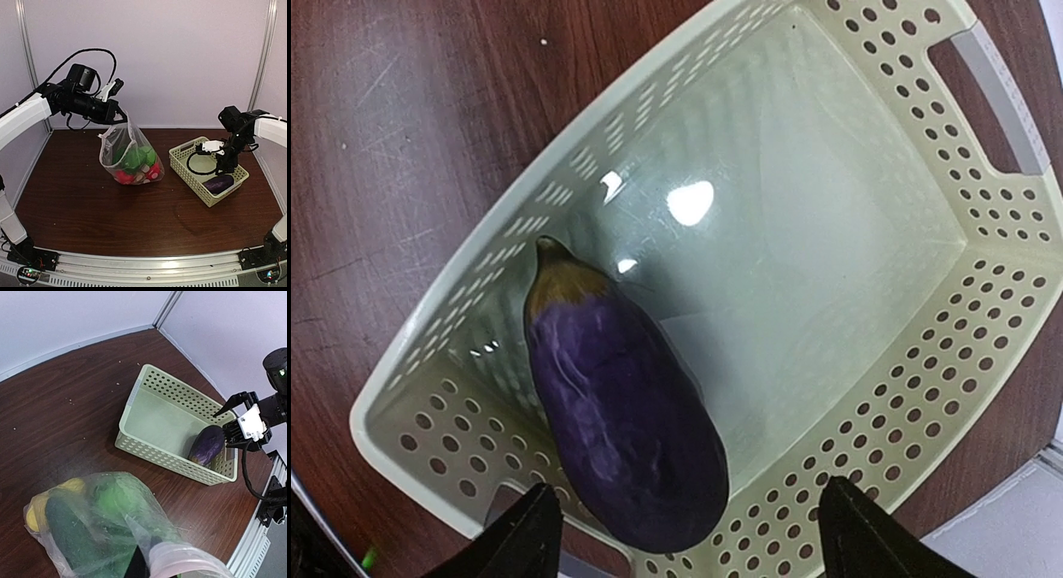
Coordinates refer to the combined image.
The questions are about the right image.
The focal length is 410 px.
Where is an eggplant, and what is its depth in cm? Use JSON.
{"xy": [623, 410], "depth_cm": 14.7}
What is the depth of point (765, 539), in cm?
19.5
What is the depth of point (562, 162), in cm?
10.7
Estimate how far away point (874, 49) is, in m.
0.173
